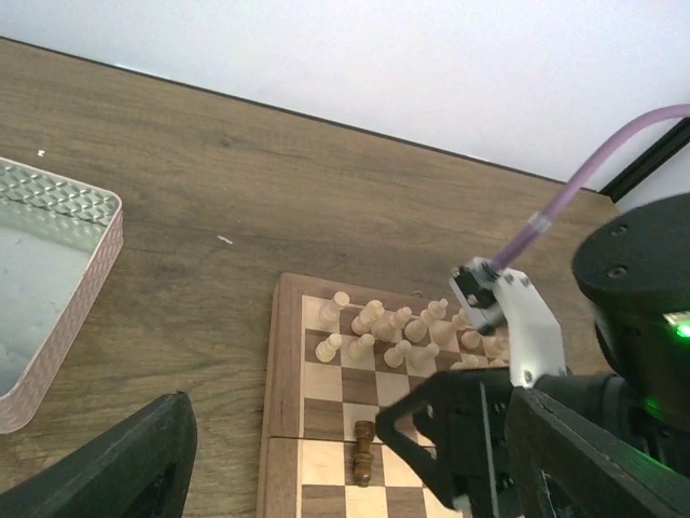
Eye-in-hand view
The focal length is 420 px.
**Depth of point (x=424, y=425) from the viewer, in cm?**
25.4 cm.

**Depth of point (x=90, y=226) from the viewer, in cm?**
35.3 cm.

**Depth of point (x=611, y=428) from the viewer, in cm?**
17.1 cm.

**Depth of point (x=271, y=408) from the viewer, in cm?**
30.1 cm.

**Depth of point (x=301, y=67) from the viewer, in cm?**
56.2 cm.

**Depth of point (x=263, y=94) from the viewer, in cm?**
58.5 cm.

